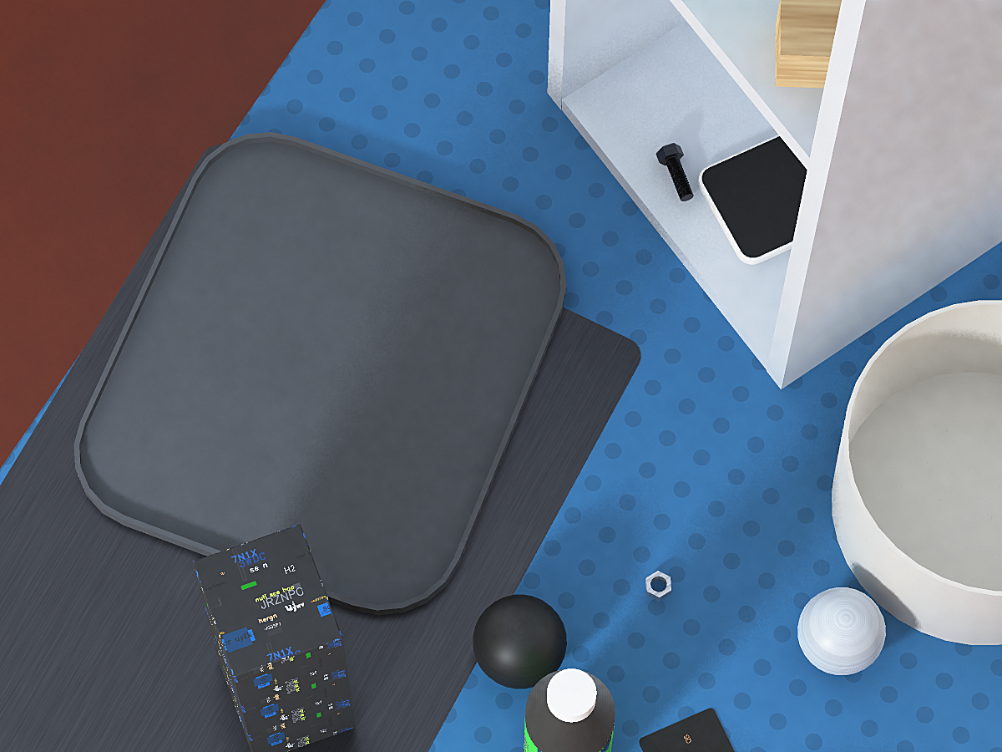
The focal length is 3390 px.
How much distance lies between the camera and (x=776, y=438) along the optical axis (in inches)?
89.45

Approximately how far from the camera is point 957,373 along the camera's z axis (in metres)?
2.29

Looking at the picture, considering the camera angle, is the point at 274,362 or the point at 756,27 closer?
the point at 756,27

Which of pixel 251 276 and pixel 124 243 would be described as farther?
pixel 124 243

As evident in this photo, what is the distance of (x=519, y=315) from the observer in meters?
2.30

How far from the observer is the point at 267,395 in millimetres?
2279

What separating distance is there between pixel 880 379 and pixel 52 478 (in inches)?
21.78

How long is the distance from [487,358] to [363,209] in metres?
0.14

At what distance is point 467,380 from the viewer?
7.491ft

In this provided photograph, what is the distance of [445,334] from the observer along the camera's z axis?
229.5cm

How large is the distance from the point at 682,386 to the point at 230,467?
1.013ft

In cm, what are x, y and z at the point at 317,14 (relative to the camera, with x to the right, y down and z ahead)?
(-12.9, -25.4, 238.8)

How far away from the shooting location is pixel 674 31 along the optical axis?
7.759 feet

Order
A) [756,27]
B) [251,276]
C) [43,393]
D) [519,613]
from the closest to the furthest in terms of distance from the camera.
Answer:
1. [756,27]
2. [519,613]
3. [251,276]
4. [43,393]

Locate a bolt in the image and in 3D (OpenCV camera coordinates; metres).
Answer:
(675, 169), at (0.119, -0.141, 2.313)

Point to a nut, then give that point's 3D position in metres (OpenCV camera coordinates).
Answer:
(660, 577), at (0.105, 0.133, 2.230)

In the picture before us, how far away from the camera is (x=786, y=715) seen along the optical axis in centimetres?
220.2

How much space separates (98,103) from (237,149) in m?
0.80

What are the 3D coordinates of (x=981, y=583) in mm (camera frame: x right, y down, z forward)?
(316, 136, 2231)
